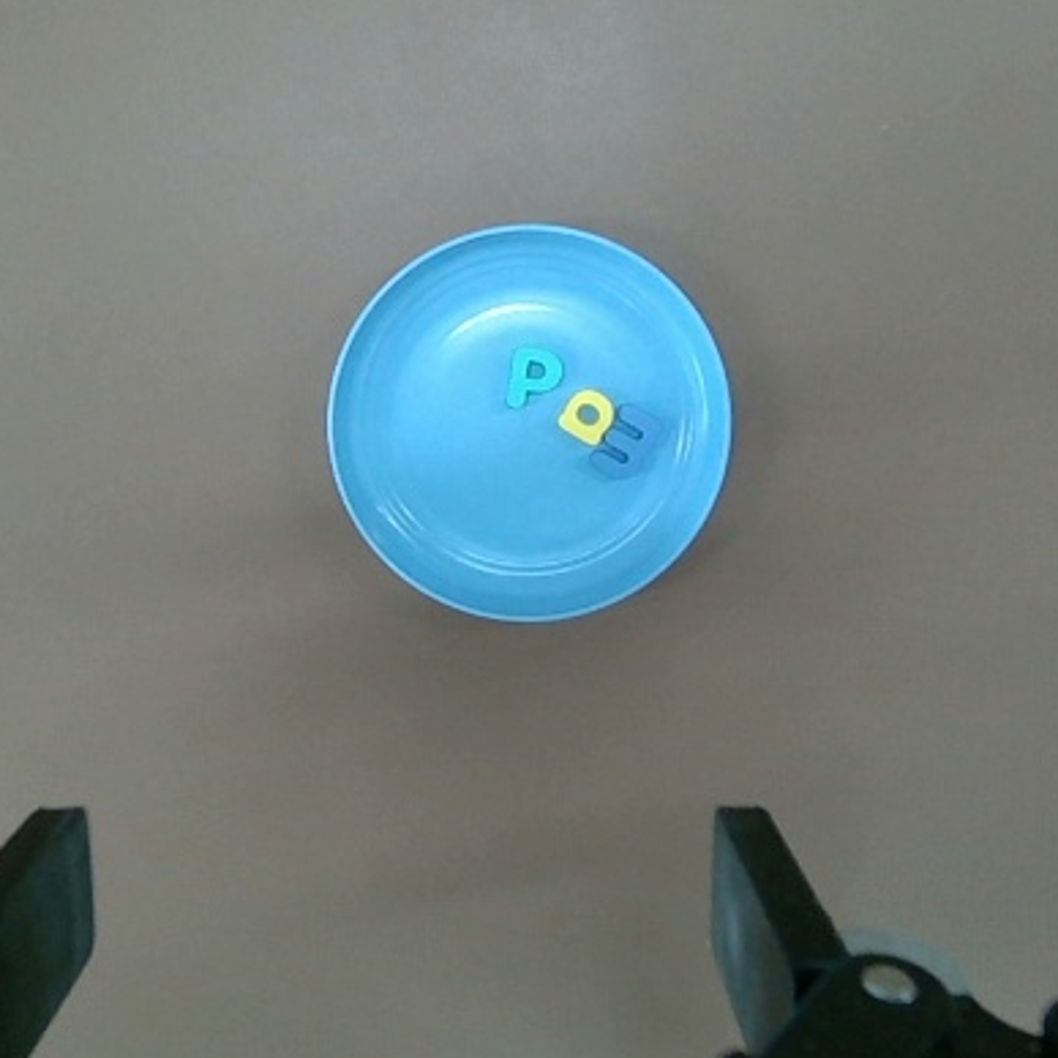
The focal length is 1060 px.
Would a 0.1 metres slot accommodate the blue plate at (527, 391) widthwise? No
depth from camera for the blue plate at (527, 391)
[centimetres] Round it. Approx. 53 centimetres
